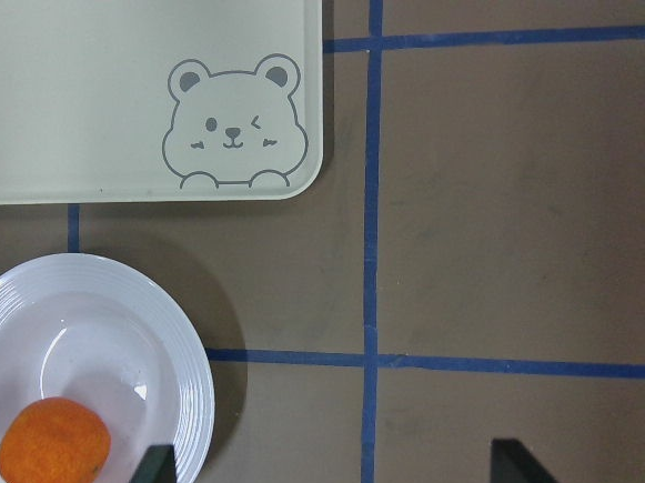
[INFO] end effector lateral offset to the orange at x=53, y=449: Left: 182mm
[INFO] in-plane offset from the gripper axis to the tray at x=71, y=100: Left: 191mm, then up: 163mm
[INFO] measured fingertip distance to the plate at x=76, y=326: 317mm
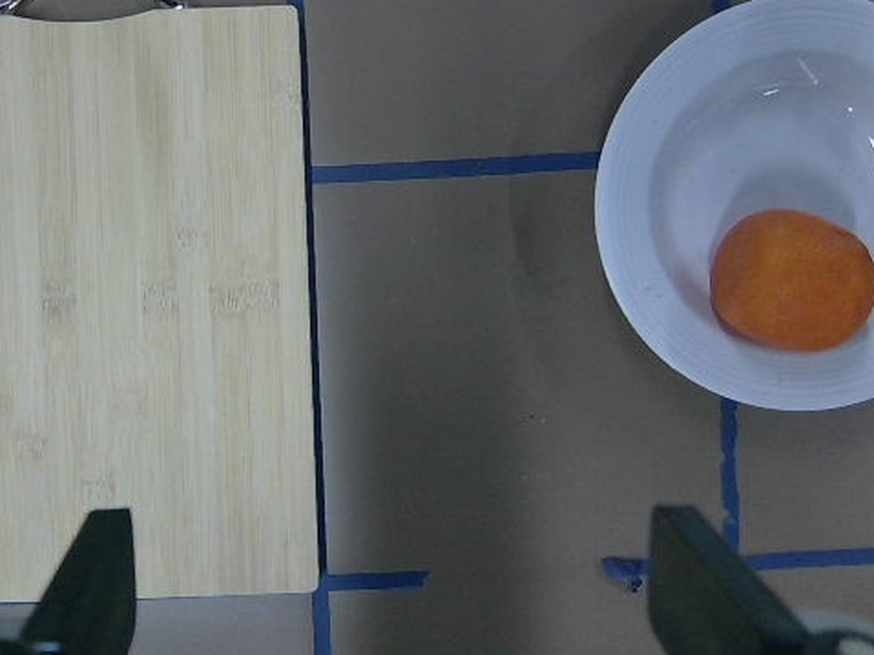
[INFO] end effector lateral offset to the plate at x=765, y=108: Right: 234mm
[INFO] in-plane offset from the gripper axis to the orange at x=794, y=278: Right: 223mm, then up: 2mm
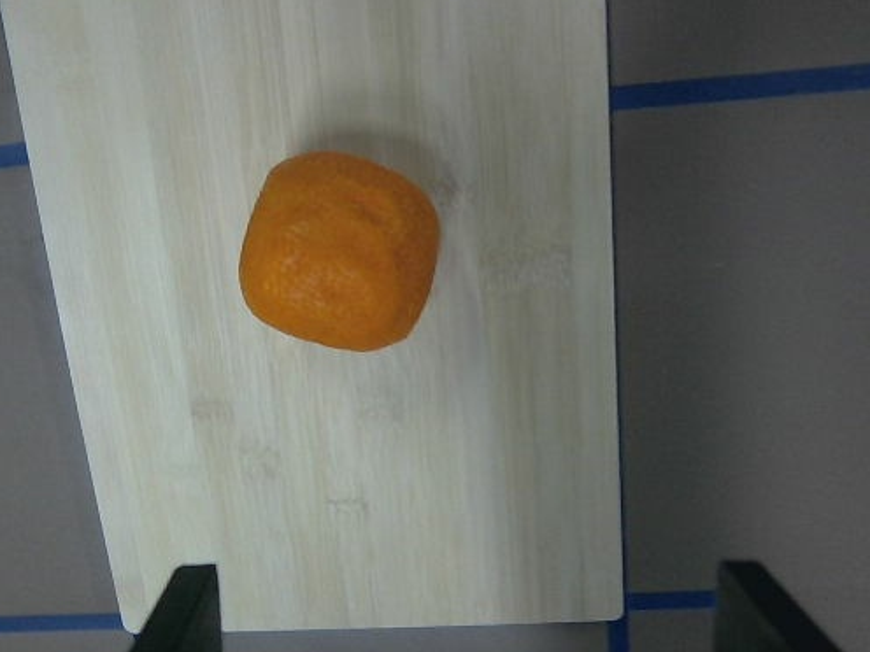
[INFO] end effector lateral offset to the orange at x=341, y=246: Left: 33mm
